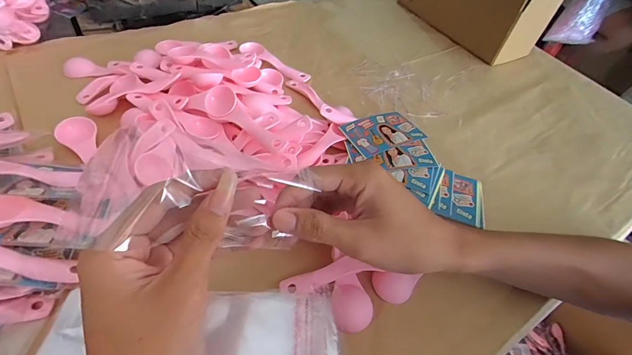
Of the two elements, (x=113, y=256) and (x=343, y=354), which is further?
(x=343, y=354)

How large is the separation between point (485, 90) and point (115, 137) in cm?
48.5

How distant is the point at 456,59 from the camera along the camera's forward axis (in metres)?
0.539

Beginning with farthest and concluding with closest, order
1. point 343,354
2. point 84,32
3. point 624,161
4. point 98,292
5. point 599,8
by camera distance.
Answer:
point 599,8, point 84,32, point 624,161, point 343,354, point 98,292

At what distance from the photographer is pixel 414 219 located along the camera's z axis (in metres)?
0.213

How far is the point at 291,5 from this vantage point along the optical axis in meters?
0.587

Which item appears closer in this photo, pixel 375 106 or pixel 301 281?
pixel 301 281

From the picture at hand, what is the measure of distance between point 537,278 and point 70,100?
51.5 centimetres

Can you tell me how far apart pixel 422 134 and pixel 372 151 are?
72mm

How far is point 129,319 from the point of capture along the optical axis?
0.152 m

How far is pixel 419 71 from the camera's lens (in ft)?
1.584

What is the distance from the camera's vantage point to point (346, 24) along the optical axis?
0.571 metres

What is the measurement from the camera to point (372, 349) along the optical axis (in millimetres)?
256

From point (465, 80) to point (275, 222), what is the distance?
425mm

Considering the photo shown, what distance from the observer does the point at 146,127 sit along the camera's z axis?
322 mm

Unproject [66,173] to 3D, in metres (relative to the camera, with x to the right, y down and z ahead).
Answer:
(-0.227, -0.004, 0.288)

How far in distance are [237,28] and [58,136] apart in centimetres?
31.2

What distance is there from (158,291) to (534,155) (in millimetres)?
453

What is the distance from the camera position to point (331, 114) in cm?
38.0

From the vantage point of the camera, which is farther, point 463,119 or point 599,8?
point 599,8

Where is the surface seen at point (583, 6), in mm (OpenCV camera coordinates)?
(1200, -768, 1418)

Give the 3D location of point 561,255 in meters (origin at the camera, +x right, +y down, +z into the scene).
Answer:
(0.190, 0.061, 0.245)

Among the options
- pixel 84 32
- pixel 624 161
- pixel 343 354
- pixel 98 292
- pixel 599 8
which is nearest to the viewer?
pixel 98 292
